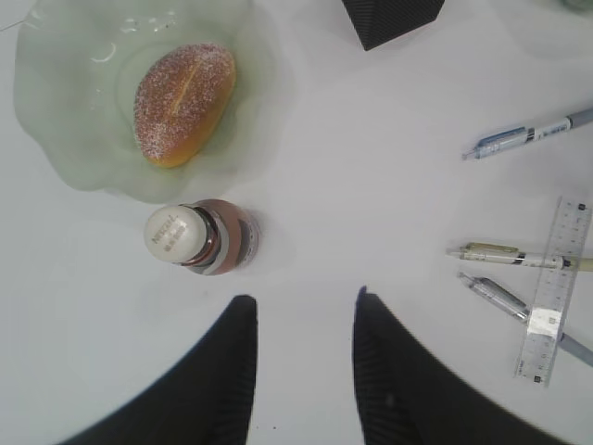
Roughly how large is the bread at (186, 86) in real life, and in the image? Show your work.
Actual size ≈ 11.0 cm
Edge pixels: (150, 160), (208, 43)
Size in pixels = √((208 − 150)² + (160 − 43)²) = 131 px
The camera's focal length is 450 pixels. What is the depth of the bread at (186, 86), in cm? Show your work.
Distance from the camera = focal length × actual size ÷ size in pixels = 450 × 11.0 ÷ 131 = 37.8 cm
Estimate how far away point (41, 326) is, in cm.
41.9
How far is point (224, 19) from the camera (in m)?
0.403
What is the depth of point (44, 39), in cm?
38.9
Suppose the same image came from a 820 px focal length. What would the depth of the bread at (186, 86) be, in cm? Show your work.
Distance from the camera = focal length × actual size ÷ size in pixels = 820 × 11.0 ÷ 131 = 68.9 cm
